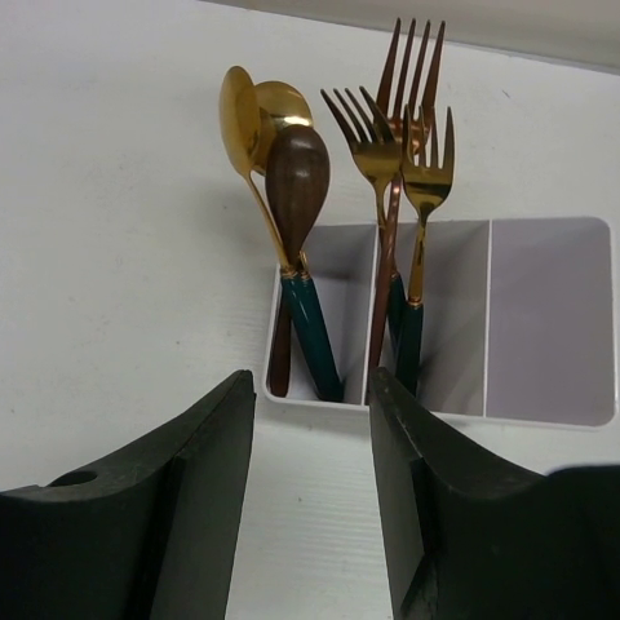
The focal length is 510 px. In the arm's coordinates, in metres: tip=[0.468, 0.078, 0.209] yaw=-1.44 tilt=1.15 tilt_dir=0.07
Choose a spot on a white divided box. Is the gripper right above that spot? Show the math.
White divided box: pixel (517, 339)
Going straight down, the gripper lands at: (287, 421)
Gap right in the picture: about 0.152 m
Gap up in the picture: about 0.053 m
Picture right, in the arm's axes = (cos(yaw), sin(yaw)) = (cos(-1.44), sin(-1.44)) = (0.130, -0.991)
Picture up, in the arm's axes = (-sin(yaw), cos(yaw)) = (0.991, 0.130)
Move = gap right * picture right + gap up * picture up = 0.152 * (0.130, -0.991) + 0.053 * (0.991, 0.130) = (0.072, -0.144) m
Target = tip + move = (0.468, 0.078) + (0.072, -0.144) = (0.540, -0.066) m
Length of the move = sqrt(0.072^2 + (-0.144)^2) = 0.161 m
Lined up (within 0.02 m)? 0.161 >= 0.02, so no
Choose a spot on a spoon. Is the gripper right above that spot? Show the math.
Spoon: pixel (299, 160)
Going straight down, the gripper lands at: (287, 421)
Gap right in the picture: about 0.000 m
Gap up in the picture: about 0.116 m
Picture right, in the arm's axes = (cos(yaw), sin(yaw)) = (cos(-1.44), sin(-1.44)) = (0.130, -0.991)
Picture up, in the arm's axes = (-sin(yaw), cos(yaw)) = (0.991, 0.130)
Move = gap right * picture right + gap up * picture up = 0.000 * (0.130, -0.991) + 0.116 * (0.991, 0.130) = (0.115, 0.015) m
Target = tip + move = (0.468, 0.078) + (0.115, 0.015) = (0.583, 0.093) m
Length of the move = sqrt(0.115^2 + 0.015^2) = 0.116 m
Lined up (within 0.02 m)? 0.116 >= 0.02, so no
